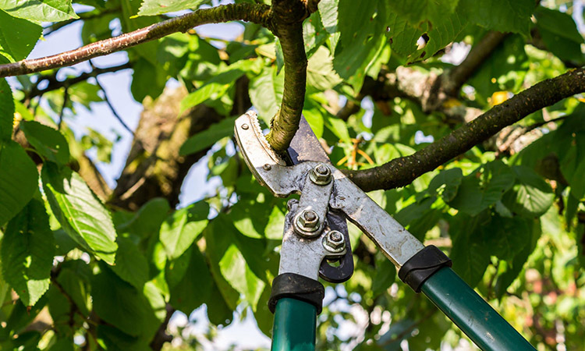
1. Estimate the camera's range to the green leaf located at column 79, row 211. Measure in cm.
83.1
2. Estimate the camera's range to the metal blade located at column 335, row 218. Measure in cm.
68.5
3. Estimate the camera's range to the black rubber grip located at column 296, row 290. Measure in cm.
62.2
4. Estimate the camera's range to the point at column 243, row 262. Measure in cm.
97.9
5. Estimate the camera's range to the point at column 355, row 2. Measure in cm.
63.4
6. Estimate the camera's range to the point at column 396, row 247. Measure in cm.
66.3
